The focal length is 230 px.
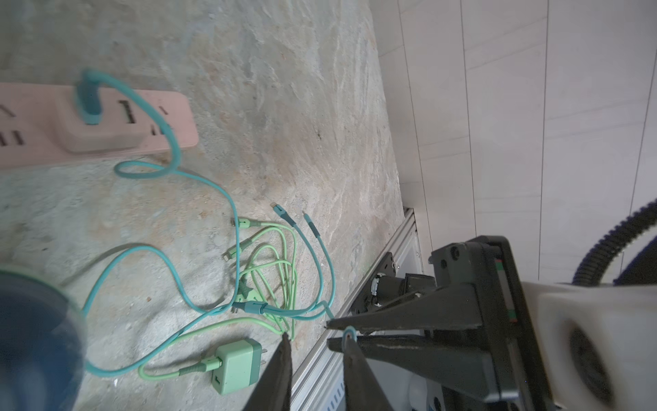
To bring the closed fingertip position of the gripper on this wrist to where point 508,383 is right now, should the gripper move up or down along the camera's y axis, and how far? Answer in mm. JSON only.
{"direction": "down", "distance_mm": 22}

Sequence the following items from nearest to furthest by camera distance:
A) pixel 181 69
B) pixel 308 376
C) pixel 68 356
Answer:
pixel 68 356 < pixel 181 69 < pixel 308 376

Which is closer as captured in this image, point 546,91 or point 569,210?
point 546,91

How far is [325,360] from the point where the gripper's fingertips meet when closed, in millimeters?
344

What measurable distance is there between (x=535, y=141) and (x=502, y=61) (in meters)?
0.179

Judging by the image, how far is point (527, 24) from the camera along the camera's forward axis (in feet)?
1.445

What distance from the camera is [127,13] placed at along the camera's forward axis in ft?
0.638

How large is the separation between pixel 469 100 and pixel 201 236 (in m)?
0.623

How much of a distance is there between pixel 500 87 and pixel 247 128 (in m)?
0.553

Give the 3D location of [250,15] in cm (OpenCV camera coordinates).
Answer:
(-8.5, -23.4, 28.7)

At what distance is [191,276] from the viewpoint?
0.232 metres

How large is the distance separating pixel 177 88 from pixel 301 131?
171 mm

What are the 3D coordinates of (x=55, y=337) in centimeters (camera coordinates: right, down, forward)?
(-10.8, 4.7, 9.4)

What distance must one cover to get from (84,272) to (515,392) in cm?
28.0

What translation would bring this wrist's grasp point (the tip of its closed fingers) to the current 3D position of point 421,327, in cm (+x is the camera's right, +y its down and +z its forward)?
(5.7, 0.7, 3.1)

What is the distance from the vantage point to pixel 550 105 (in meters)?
0.469

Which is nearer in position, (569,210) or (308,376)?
(308,376)

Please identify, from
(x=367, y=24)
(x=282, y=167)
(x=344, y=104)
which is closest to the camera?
(x=282, y=167)

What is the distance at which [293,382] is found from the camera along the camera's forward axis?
1.108 ft

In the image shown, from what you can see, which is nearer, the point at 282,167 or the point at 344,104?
the point at 282,167

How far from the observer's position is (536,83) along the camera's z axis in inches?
18.35

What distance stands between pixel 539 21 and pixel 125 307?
2.452 ft

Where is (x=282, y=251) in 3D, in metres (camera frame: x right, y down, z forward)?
(-0.051, 0.048, 0.324)

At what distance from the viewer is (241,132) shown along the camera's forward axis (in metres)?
0.275

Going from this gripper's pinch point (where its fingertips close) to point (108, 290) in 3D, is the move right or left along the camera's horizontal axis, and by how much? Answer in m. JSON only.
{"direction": "left", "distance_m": 0.169}

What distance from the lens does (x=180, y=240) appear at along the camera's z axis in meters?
0.225

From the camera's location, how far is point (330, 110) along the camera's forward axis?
0.408m
